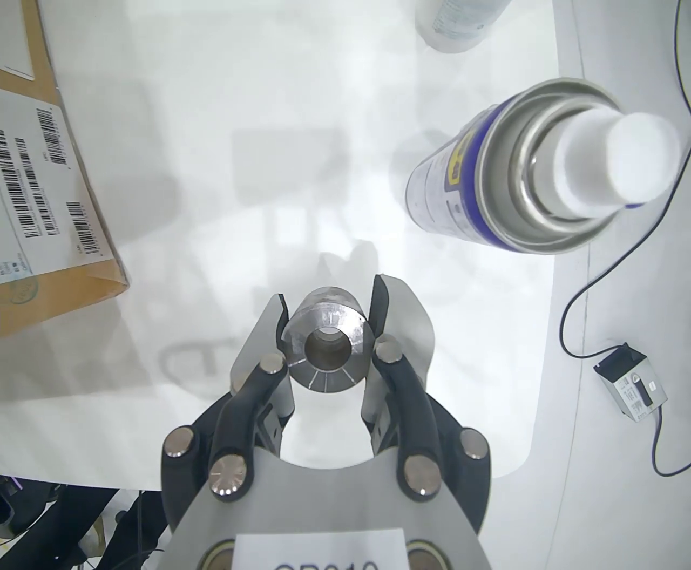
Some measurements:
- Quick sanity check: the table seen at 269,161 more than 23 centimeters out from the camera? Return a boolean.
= False
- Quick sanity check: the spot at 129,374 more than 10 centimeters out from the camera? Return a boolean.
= True
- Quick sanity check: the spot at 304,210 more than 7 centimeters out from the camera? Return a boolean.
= True
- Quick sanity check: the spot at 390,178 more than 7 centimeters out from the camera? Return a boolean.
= True
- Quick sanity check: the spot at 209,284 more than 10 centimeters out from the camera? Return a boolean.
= True
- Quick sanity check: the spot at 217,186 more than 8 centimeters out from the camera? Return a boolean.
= True
